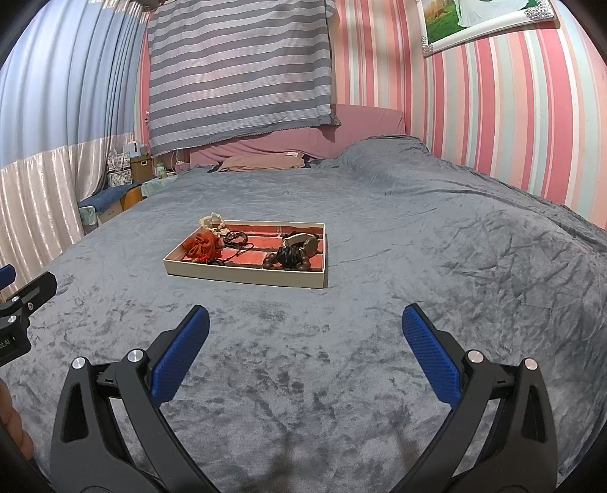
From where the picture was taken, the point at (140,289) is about 38.1 cm away.
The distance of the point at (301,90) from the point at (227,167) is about 90.4 cm.
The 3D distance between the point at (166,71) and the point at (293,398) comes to 249.7 cm.
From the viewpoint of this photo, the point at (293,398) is 22.3 cm away.
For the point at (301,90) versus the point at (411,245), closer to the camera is the point at (411,245).
